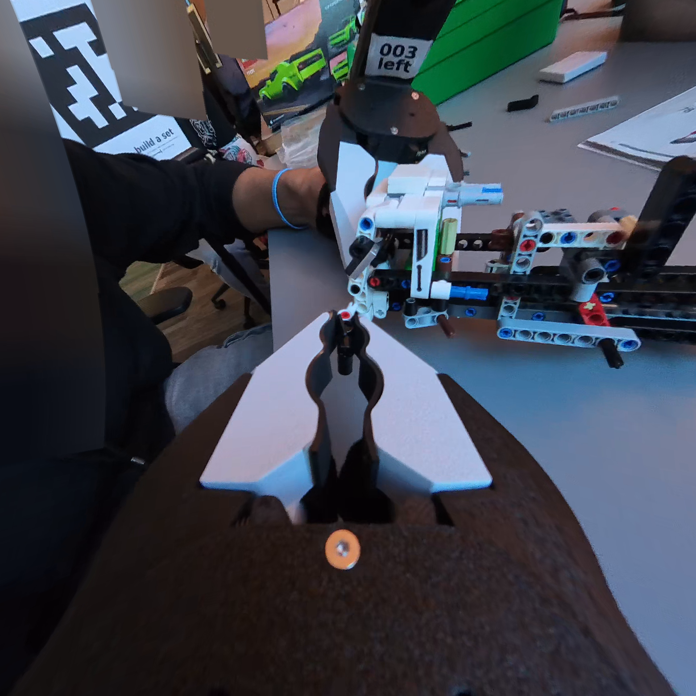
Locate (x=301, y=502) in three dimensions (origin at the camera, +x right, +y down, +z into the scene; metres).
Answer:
(-0.026, 0.086, 0.162)

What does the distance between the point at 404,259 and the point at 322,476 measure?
0.126m

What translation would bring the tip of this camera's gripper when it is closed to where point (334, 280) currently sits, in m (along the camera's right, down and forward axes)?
(-0.013, -0.052, 0.137)

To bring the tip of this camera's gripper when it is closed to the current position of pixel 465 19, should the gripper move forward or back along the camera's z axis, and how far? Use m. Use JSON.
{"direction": "forward", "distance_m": 0.251}

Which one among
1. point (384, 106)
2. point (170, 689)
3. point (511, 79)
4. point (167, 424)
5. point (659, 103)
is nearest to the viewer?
point (170, 689)

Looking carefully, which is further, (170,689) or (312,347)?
(312,347)

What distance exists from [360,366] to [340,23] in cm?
79.2

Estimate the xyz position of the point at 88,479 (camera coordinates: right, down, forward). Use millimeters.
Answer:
(-257, 131, 289)

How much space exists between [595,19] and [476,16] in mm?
209

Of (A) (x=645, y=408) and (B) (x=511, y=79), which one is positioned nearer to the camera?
(A) (x=645, y=408)

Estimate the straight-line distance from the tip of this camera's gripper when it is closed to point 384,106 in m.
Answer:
0.164

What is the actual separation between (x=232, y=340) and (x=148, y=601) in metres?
0.486

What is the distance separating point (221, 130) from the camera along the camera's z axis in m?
1.143

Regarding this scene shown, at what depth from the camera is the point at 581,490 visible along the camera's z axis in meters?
0.126

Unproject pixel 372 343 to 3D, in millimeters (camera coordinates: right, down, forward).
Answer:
(9, -2, 111)

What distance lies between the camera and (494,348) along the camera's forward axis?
0.182 m

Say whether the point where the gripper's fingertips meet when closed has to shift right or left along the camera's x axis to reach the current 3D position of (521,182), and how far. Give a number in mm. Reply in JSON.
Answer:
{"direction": "right", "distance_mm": 162}

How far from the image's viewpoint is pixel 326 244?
339 mm

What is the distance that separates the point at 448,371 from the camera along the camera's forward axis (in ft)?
0.605

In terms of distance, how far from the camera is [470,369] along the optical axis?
17.9 centimetres

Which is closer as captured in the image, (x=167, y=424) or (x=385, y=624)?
(x=385, y=624)

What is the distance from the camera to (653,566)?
0.106m

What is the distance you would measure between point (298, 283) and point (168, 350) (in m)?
0.265

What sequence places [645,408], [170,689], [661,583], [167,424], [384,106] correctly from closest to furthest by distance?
[170,689] < [661,583] < [645,408] < [384,106] < [167,424]

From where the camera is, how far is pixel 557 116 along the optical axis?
0.311 m

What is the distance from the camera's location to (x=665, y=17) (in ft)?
1.043

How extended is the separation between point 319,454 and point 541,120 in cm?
43.5
